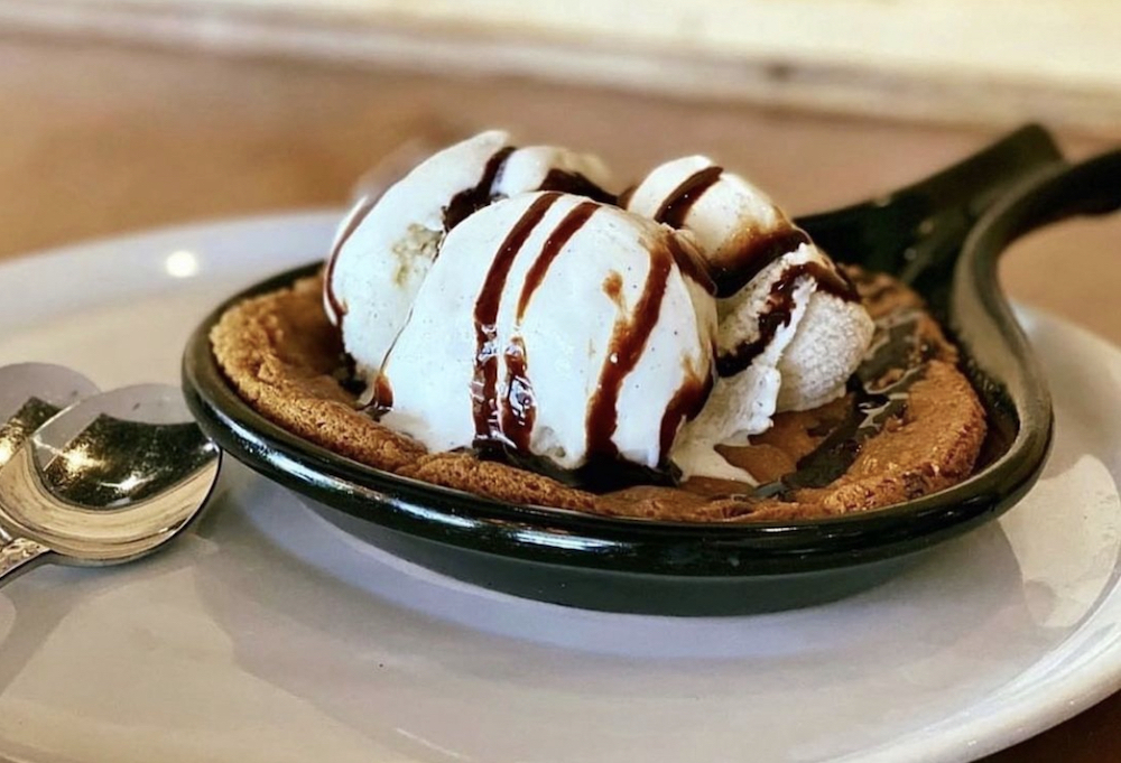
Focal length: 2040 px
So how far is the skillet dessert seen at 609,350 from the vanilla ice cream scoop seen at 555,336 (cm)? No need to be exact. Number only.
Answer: 1
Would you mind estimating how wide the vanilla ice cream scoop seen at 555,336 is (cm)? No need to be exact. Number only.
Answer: 6
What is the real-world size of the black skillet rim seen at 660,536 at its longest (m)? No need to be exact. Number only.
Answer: 0.15
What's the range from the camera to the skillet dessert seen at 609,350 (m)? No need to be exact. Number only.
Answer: 0.37
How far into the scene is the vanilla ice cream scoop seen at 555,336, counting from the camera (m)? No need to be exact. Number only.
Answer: 0.38
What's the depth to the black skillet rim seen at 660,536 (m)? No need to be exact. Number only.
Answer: 0.34
